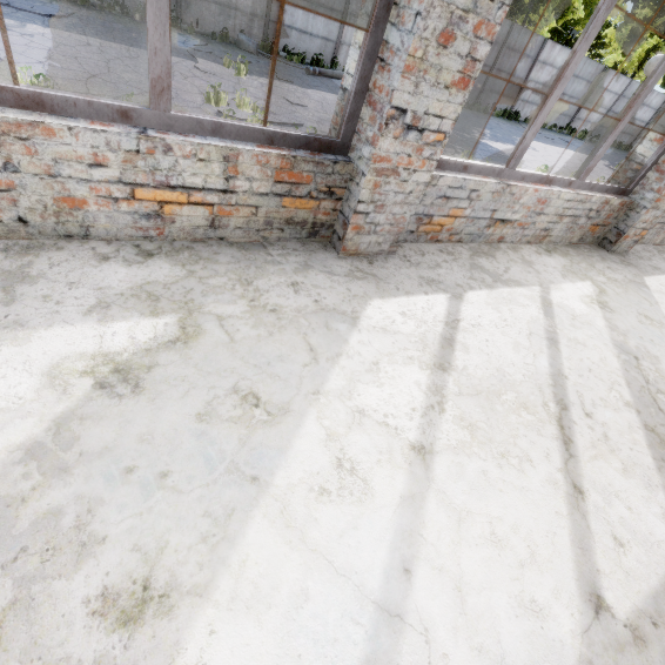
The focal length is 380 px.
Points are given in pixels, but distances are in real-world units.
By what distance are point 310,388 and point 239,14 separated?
16608 mm

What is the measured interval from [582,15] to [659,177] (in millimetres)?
21952

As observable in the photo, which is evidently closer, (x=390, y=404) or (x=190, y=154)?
(x=390, y=404)

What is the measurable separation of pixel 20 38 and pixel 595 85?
28203 millimetres

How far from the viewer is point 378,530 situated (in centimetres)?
165

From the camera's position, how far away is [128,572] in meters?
1.33

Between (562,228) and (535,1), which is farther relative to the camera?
(535,1)

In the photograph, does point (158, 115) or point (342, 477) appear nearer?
point (342, 477)

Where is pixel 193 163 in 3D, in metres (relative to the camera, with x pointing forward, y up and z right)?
(2.36, 1.05, -0.86)

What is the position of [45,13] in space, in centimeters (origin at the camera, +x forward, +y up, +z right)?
(966, 806, -723)

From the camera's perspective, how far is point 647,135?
4.73 metres

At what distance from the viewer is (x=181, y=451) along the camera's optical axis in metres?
1.67

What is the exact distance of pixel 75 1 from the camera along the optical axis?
11269 millimetres

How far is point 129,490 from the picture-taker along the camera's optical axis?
1.51m

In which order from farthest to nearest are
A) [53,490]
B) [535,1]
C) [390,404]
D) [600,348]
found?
[535,1] > [600,348] > [390,404] > [53,490]

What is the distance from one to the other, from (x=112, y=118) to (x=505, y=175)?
341 cm

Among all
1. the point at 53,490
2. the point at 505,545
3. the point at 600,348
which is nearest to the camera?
the point at 53,490

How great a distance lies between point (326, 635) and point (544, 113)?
13.7ft

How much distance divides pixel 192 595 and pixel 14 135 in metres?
2.28

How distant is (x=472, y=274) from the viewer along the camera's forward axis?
362 centimetres

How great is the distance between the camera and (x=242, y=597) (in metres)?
1.36

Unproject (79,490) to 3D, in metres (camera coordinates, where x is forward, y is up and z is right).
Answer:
(1.46, -0.60, -0.96)

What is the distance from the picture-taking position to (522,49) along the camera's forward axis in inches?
745
